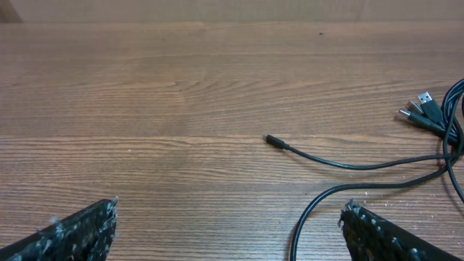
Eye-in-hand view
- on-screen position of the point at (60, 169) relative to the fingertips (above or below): Above.
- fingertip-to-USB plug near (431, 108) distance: 33.6 cm.
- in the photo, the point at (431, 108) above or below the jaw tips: Above.
